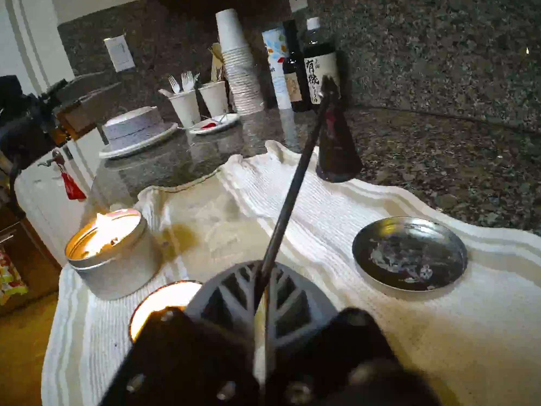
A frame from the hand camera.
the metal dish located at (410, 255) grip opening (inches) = 3.2
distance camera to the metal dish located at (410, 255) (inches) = 7.6
